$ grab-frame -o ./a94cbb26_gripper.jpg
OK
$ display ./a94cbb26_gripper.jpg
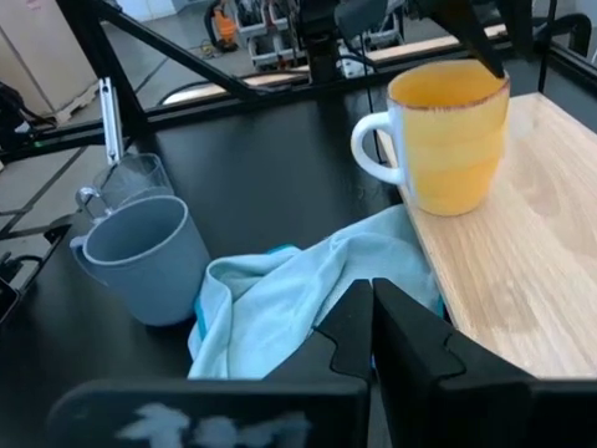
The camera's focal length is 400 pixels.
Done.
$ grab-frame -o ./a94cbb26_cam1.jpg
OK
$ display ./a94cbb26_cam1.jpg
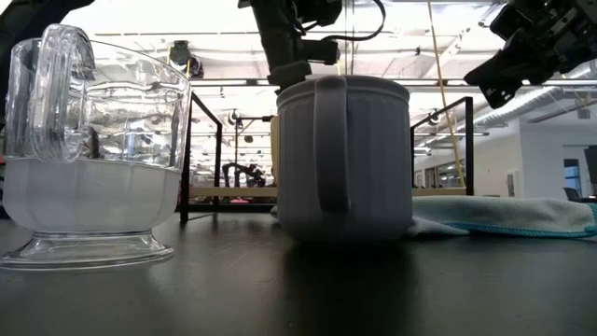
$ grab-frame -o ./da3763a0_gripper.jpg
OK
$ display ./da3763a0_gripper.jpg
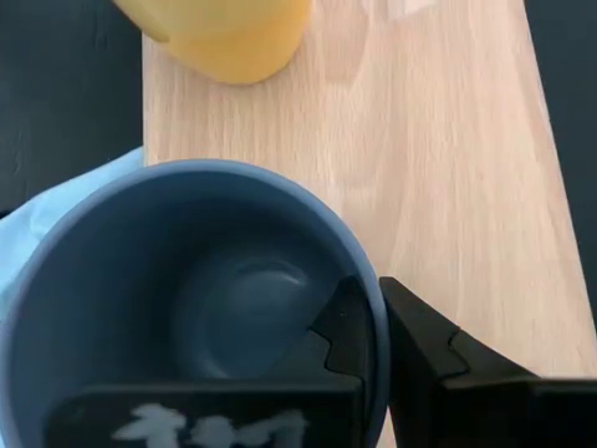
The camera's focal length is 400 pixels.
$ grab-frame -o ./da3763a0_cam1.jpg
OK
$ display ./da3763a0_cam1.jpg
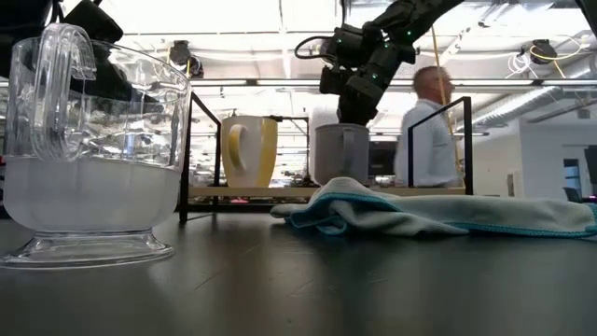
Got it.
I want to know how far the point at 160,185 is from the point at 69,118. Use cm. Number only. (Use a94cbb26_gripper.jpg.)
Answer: 353.6
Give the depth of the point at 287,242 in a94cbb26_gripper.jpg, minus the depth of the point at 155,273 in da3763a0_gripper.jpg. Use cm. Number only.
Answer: 28.5
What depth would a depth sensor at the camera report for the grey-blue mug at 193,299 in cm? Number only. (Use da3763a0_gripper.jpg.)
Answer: 14.4
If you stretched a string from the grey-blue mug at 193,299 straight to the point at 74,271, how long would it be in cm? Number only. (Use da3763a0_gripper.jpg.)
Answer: 4.7
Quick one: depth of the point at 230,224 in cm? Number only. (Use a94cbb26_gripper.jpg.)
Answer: 46.3
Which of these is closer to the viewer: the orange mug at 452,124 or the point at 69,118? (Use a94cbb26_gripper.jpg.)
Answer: orange mug at 452,124
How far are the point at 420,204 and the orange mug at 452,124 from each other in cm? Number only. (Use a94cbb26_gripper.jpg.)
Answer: 8.3
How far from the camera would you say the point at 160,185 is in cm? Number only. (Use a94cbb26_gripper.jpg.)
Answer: 46.5
